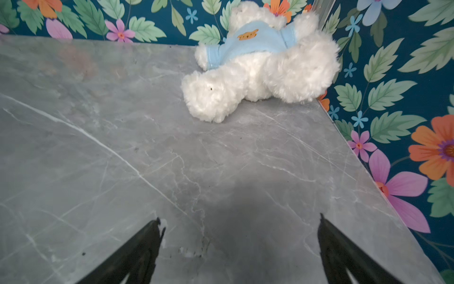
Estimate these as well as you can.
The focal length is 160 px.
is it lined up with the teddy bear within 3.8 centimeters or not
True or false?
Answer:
False.
